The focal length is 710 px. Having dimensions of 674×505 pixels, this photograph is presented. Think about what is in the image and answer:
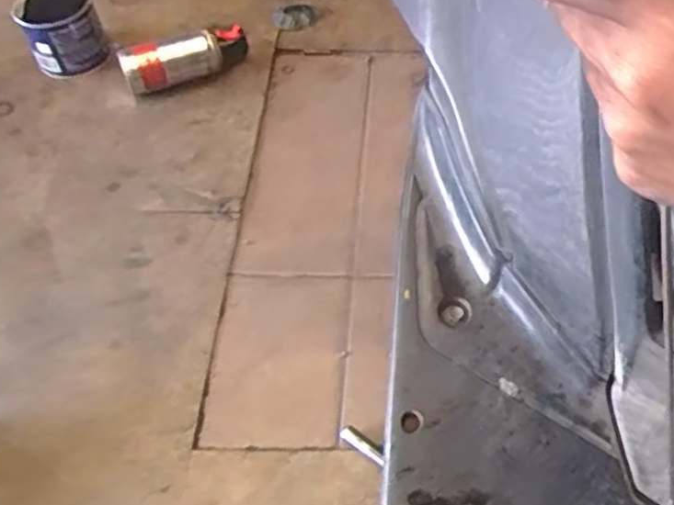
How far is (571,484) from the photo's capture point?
0.398 meters

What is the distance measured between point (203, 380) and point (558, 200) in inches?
20.97

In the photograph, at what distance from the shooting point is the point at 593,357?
1.323 feet

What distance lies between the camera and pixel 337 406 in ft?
2.507

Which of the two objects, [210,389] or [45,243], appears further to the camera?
[45,243]

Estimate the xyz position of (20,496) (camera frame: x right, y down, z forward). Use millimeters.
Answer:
(-305, 237, 767)

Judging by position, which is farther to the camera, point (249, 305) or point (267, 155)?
point (267, 155)

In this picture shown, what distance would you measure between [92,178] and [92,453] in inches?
15.35

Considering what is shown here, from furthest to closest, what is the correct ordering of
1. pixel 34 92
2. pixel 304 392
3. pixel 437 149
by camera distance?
pixel 34 92 > pixel 304 392 > pixel 437 149

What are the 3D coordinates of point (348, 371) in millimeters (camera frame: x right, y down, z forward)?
(16, 127, 780)

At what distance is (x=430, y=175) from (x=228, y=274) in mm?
441

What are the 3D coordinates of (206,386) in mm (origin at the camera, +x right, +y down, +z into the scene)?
(-135, 141, 794)

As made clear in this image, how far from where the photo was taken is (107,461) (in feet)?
2.518

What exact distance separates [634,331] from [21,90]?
1.076m

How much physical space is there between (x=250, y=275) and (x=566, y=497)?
0.530m

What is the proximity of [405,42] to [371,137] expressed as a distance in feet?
0.675

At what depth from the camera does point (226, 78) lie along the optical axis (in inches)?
41.51

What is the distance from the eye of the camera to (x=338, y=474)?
2.344ft

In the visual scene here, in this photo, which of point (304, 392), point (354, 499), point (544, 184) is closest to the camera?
point (544, 184)

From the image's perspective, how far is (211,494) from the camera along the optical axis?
72.2 cm

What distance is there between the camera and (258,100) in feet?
3.347

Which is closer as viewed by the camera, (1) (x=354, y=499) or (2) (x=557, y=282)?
(2) (x=557, y=282)

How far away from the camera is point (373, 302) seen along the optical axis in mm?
820
